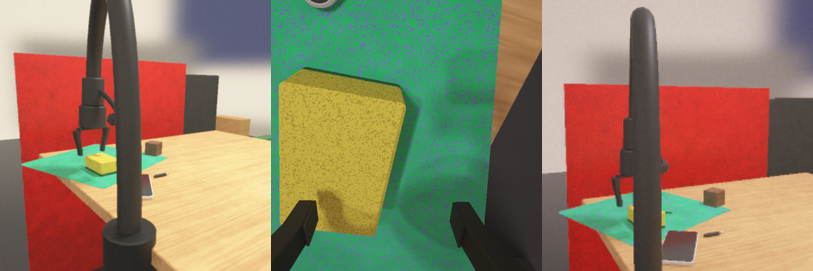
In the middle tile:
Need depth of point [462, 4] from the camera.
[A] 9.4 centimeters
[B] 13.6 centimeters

[B] 13.6 centimeters

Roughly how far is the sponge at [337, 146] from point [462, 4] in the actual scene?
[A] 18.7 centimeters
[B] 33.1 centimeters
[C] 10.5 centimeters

[C] 10.5 centimeters

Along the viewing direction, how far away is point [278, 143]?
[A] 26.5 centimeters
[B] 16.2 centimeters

[B] 16.2 centimeters

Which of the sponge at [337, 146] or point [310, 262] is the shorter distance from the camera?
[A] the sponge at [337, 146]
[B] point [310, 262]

[A] the sponge at [337, 146]

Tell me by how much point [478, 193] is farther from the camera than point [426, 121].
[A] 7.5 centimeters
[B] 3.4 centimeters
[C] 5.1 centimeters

[B] 3.4 centimeters

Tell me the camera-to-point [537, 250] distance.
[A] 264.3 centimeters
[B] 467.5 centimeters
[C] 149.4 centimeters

[C] 149.4 centimeters

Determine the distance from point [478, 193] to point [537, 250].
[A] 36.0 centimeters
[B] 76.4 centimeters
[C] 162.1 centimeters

[C] 162.1 centimeters

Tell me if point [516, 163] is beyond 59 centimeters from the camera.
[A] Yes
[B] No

[A] Yes

